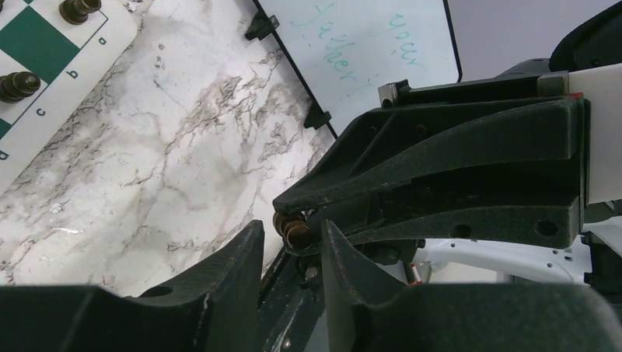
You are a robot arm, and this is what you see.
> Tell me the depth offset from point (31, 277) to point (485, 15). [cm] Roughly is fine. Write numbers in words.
Thirty-two centimetres
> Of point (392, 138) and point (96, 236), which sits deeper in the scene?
Point (96, 236)
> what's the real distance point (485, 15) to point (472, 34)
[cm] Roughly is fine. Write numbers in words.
Three centimetres
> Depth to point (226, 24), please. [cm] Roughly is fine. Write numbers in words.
Thirty-eight centimetres
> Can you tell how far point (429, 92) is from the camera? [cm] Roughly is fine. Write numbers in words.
Eighteen centimetres
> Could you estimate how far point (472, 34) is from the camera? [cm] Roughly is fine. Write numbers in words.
Fifty-seven centimetres
